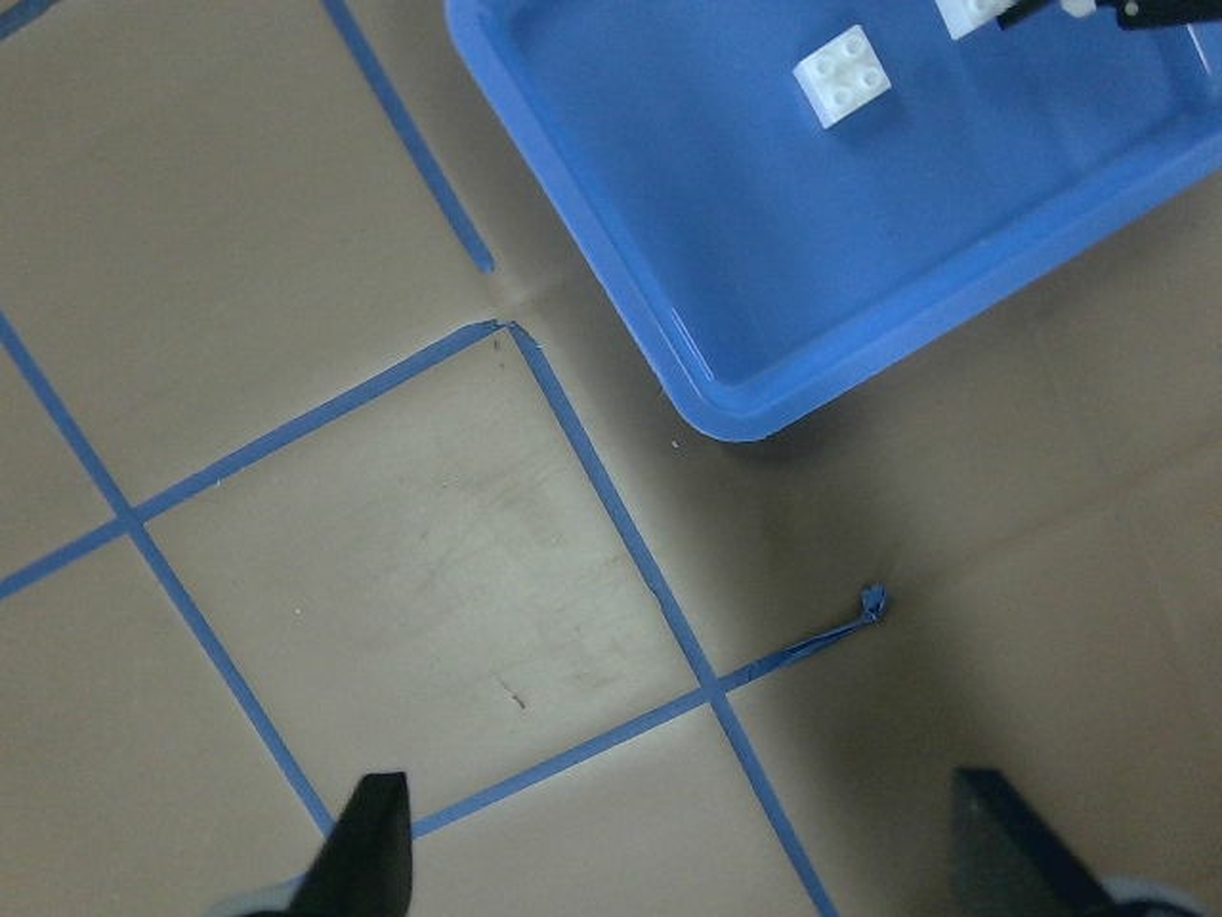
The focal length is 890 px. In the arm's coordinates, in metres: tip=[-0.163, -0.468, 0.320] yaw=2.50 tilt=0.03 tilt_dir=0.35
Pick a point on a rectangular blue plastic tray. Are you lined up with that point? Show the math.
Rectangular blue plastic tray: pixel (778, 256)
Going straight down, the gripper lands at: (653, 484)
Offset right in the image ≈ 0.065 m
Offset up in the image ≈ 0.118 m
Image right, in the arm's axes = (cos(yaw), sin(yaw)) = (cos(2.50), sin(2.50)) = (-0.801, 0.598)
Image up, in the arm's axes = (-sin(yaw), cos(yaw)) = (-0.598, -0.801)
Move = offset right * image right + offset up * image up = 0.065 * (-0.801, 0.598) + 0.118 * (-0.598, -0.801) = (-0.123, -0.056) m
New position = tip + move = (-0.163, -0.468) + (-0.123, -0.056) = (-0.286, -0.524) m
Distance to move = sqrt((-0.123)^2 + (-0.056)^2) = 0.135 m
Lined up (within 0.02 m)? 0.135 >= 0.02, so no
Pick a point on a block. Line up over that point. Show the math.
Block: pixel (842, 77)
Going straight down, the gripper lands at: (653, 484)
Offset right in the image ≈ 0.092 m
Offset up in the image ≈ 0.200 m
Image right, in the arm's axes = (cos(yaw), sin(yaw)) = (cos(2.50), sin(2.50)) = (-0.801, 0.598)
Image up, in the arm's axes = (-sin(yaw), cos(yaw)) = (-0.598, -0.801)
Move = offset right * image right + offset up * image up = 0.092 * (-0.801, 0.598) + 0.200 * (-0.598, -0.801) = (-0.193, -0.105) m
New position = tip + move = (-0.163, -0.468) + (-0.193, -0.105) = (-0.356, -0.573) m
Distance to move = sqrt((-0.193)^2 + (-0.105)^2) = 0.220 m
Lined up before the move (within 0.02 m)? 0.220 >= 0.02, so no
